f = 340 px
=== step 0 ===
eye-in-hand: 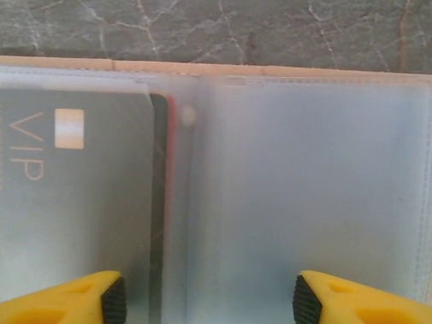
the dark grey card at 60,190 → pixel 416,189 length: 98 mm
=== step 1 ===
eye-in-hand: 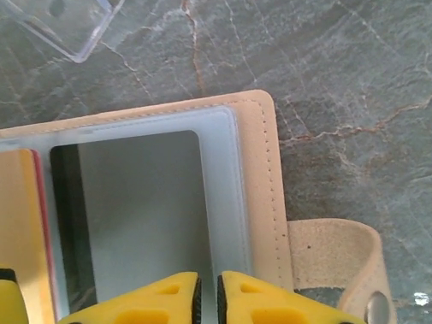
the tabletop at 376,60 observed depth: 98 mm
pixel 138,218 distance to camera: 108 mm
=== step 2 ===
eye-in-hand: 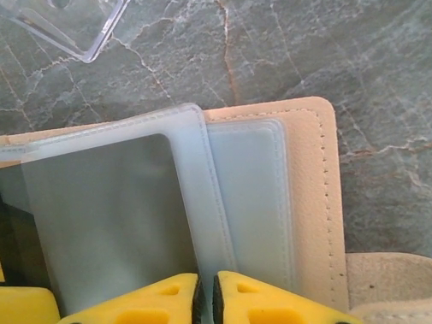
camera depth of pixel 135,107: 98 mm
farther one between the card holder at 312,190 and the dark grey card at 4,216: the dark grey card
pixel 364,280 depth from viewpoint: 86 mm
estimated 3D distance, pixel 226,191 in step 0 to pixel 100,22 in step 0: 62 mm
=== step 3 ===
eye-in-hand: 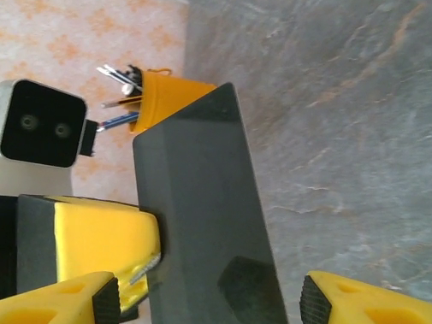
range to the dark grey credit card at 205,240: 111 mm
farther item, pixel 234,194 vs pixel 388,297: pixel 234,194
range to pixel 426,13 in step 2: 77 mm
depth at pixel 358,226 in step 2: 86 mm
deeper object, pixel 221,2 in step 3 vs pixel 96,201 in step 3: pixel 221,2 in step 3
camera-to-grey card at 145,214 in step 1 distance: 108 mm
